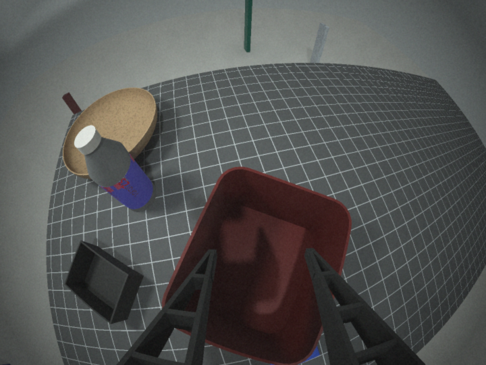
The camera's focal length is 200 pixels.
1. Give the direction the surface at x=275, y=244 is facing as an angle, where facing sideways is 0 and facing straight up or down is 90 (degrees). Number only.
90
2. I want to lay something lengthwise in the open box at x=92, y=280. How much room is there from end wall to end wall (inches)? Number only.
4
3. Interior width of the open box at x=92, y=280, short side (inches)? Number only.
3
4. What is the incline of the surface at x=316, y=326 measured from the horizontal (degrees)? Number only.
90
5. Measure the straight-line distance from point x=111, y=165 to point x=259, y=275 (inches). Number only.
9
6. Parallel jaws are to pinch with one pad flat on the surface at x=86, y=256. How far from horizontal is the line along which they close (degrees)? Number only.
0
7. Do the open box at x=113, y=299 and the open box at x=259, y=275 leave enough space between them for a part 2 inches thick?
yep
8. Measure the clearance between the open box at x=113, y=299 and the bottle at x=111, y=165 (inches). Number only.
3
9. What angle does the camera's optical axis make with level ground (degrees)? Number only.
64
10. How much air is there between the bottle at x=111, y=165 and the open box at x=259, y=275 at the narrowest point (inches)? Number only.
4
